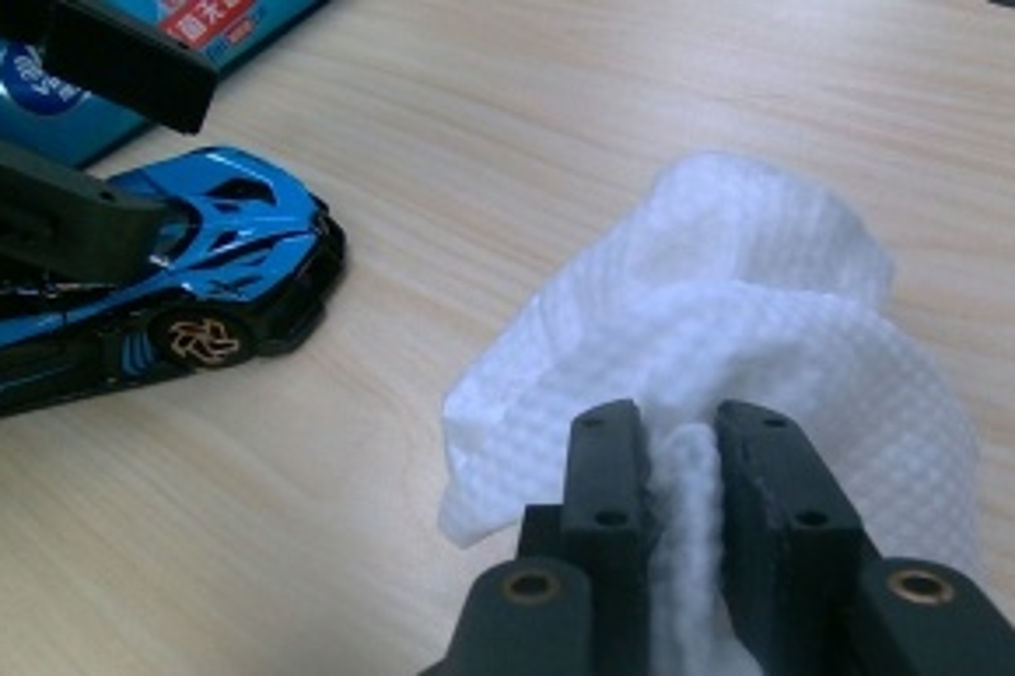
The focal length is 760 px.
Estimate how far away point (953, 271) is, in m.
0.187
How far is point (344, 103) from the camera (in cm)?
27.2
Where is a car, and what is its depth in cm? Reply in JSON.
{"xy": [1, 338], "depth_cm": 18.4}
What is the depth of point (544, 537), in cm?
8.7
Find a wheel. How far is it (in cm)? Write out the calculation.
Pixel: (201, 341)
Edges: (152, 339), (250, 339)
Size in pixels = 250 - 152 = 98 px
Real size ≈ 2.4 cm
Depth = focal length · real size / size in pixels = 760 · 2.4 / 98 = 18.6 cm
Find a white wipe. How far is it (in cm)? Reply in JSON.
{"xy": [712, 306], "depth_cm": 12.0}
